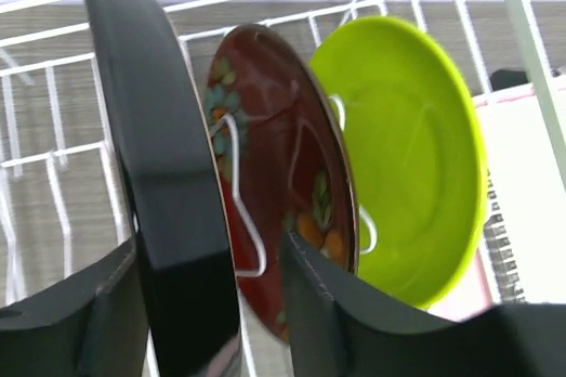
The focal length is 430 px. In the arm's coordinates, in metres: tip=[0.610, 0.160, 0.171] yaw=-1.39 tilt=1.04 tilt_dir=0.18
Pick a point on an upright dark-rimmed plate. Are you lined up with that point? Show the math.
Upright dark-rimmed plate: pixel (163, 232)
Going straight down, the gripper lands at: (216, 239)
Offset right in the picture ≈ -0.011 m
Offset up in the picture ≈ -0.002 m
Picture right, in the arm's axes = (cos(yaw), sin(yaw)) = (cos(-1.39), sin(-1.39)) = (0.180, -0.984)
Picture up, in the arm's axes = (-sin(yaw), cos(yaw)) = (0.984, 0.180)
Move = offset right × picture right + offset up × picture up = -0.011 × (0.180, -0.984) + (-0.002) × (0.984, 0.180) = (-0.004, 0.010) m
Target = tip + move = (0.610, 0.160) + (-0.004, 0.010) = (0.606, 0.170) m
Length of the move = √((-0.004)² + 0.010²) = 0.011 m
Lined up (within 0.02 m)? 0.011 < 0.02, so yes
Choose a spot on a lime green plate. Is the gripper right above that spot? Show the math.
Lime green plate: pixel (407, 156)
Going straight down, the gripper lands at: (216, 239)
Offset right in the picture ≈ 0.092 m
Offset up in the picture ≈ 0.043 m
Picture right, in the arm's axes = (cos(yaw), sin(yaw)) = (cos(-1.39), sin(-1.39)) = (0.180, -0.984)
Picture up, in the arm's axes = (-sin(yaw), cos(yaw)) = (0.984, 0.180)
Move = offset right × picture right + offset up × picture up = 0.092 × (0.180, -0.984) + 0.043 × (0.984, 0.180) = (0.059, -0.083) m
Target = tip + move = (0.610, 0.160) + (0.059, -0.083) = (0.669, 0.077) m
Length of the move = √(0.059² + (-0.083)²) = 0.102 m
Lined up (within 0.02 m)? 0.102 ≥ 0.02, so no
